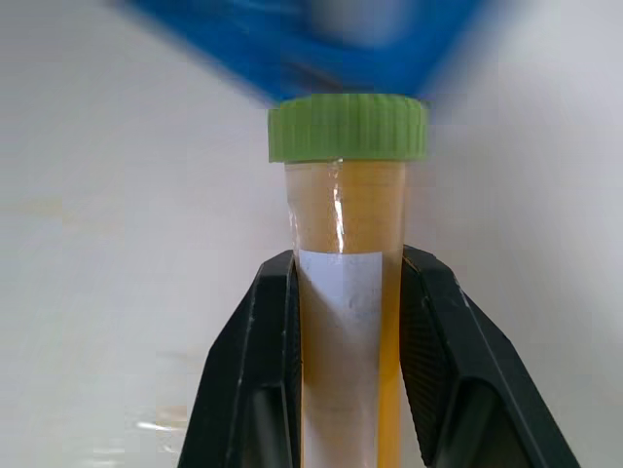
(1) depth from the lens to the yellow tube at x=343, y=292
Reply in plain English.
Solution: The yellow tube at x=343, y=292 lies at roughly 76 millimetres from the camera.
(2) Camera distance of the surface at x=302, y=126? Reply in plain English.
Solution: Measured from the camera, the surface at x=302, y=126 is 73 millimetres away.
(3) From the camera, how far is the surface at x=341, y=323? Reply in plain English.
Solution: From the viewpoint of this photo, the surface at x=341, y=323 is 77 millimetres away.
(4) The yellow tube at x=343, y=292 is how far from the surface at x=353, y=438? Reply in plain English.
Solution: The 3D distance between the surface at x=353, y=438 and the yellow tube at x=343, y=292 comes to 33 millimetres.
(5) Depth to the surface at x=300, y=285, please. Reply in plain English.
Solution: The estimated depth of the surface at x=300, y=285 from the camera is 82 millimetres.
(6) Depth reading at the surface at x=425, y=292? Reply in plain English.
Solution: From the lens, the surface at x=425, y=292 is about 72 millimetres away.
